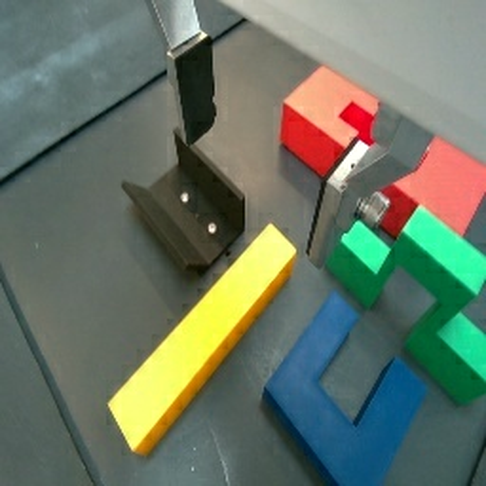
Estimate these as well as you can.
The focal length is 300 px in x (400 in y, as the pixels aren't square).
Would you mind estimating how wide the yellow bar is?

Approximately 1.8 in.

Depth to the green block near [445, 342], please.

Approximately 10.0 in.

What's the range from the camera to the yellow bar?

Approximately 9.4 in.

